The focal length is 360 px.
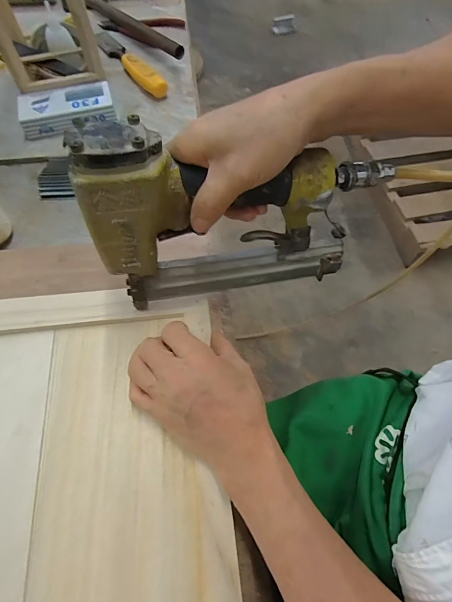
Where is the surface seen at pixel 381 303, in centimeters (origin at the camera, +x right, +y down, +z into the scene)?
(48.3, 0.7, 111.1)

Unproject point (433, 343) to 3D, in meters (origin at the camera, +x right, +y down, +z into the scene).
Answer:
(0.650, 0.135, 1.122)

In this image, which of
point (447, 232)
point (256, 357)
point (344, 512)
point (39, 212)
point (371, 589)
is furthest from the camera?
point (447, 232)

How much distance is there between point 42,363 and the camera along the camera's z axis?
13.23 inches

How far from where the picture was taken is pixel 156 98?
538 millimetres

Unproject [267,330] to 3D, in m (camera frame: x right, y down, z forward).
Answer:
(0.130, 0.090, 1.109)

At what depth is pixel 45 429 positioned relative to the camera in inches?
12.24

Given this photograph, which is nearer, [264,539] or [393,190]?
[264,539]

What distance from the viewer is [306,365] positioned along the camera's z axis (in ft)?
3.447

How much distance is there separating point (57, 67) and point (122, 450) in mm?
561

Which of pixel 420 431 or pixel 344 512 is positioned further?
pixel 344 512

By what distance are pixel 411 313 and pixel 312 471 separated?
0.957 m

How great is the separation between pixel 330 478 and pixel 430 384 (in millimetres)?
123

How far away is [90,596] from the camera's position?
253 mm

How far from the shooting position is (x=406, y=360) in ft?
3.613

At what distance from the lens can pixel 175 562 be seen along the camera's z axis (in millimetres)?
263

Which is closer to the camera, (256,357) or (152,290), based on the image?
(152,290)

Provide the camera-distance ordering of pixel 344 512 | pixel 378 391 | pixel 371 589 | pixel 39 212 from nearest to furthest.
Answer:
pixel 371 589 → pixel 344 512 → pixel 378 391 → pixel 39 212

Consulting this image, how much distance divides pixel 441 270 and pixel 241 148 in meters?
1.189

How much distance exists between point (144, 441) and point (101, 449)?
36 mm

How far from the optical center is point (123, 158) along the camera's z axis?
0.220 m

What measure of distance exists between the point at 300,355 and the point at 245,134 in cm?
89.7

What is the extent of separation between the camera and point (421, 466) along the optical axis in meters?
0.260
